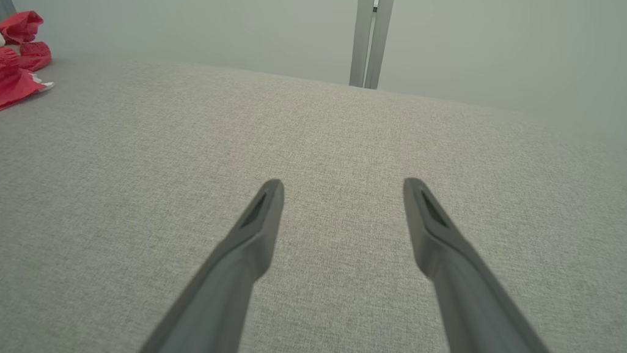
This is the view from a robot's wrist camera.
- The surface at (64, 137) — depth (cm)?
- The surface at (64, 137) sits about 32 cm away.
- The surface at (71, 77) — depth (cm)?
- The surface at (71, 77) sits about 43 cm away.
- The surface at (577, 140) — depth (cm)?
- The surface at (577, 140) sits about 38 cm away.
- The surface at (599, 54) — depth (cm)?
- The surface at (599, 54) sits about 58 cm away.
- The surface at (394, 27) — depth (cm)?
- The surface at (394, 27) sits about 67 cm away.
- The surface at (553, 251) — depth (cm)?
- The surface at (553, 251) sits about 23 cm away.
